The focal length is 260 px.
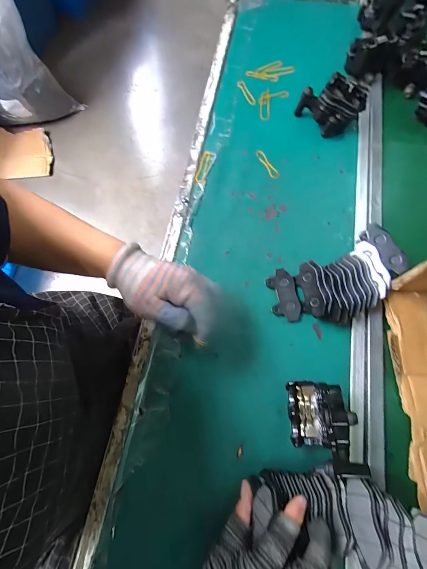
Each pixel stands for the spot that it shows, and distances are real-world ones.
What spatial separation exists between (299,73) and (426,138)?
274 mm

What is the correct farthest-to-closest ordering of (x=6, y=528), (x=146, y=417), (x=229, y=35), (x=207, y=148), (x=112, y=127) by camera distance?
(x=112, y=127)
(x=229, y=35)
(x=207, y=148)
(x=146, y=417)
(x=6, y=528)

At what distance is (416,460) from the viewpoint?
0.308 meters

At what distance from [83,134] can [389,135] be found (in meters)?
1.506

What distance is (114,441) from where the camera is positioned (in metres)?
0.314

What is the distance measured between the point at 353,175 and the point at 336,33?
1.210 feet

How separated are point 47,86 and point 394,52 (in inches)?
62.87

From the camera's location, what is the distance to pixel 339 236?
0.405 meters

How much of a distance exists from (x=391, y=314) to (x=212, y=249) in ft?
0.871

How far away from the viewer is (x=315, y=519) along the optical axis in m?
0.261

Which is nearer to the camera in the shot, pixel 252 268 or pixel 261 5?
pixel 252 268

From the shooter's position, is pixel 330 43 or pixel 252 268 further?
pixel 330 43

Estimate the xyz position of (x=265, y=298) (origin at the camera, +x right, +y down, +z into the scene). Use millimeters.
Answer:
(73, 20, 366)

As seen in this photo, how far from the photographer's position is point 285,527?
24.3 centimetres

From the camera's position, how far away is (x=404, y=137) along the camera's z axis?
481 millimetres

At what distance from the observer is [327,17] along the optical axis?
55.6 centimetres

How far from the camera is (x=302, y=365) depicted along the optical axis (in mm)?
347

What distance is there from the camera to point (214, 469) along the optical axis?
31.2 cm

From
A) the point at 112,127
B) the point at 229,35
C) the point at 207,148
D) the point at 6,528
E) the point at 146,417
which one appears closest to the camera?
the point at 6,528

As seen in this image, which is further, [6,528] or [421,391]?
[421,391]

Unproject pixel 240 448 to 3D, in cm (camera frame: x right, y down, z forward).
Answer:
(3.3, 19.7, 31.5)

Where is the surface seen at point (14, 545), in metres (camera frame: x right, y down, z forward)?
(-0.129, 0.170, 0.171)

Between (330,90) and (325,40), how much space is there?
251 mm
